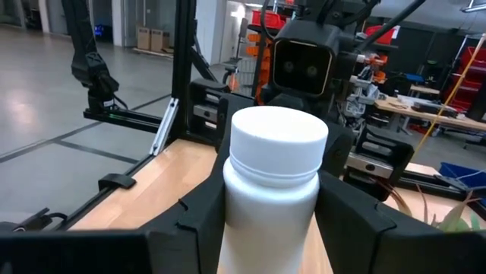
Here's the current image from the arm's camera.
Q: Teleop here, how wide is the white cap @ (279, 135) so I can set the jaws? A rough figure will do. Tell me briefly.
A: For the white cap @ (279, 135), the width is 32 millimeters.
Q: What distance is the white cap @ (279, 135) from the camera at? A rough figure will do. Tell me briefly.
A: In camera coordinates, the white cap @ (279, 135) has a depth of 80 millimeters.
